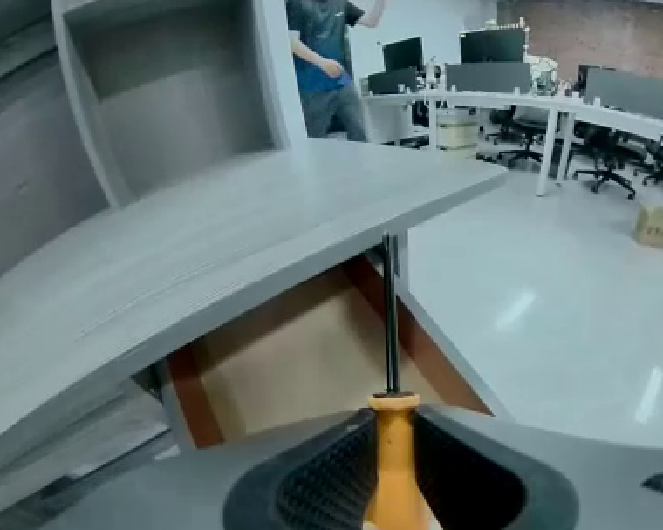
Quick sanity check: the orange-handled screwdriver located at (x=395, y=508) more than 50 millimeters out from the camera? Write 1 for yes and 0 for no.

1

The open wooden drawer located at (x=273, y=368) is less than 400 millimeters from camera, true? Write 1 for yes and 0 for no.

1

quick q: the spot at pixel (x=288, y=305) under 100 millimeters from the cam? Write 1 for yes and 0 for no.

0

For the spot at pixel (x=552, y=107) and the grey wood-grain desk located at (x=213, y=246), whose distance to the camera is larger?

the spot at pixel (x=552, y=107)

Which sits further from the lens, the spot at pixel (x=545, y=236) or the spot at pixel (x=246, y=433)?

the spot at pixel (x=545, y=236)

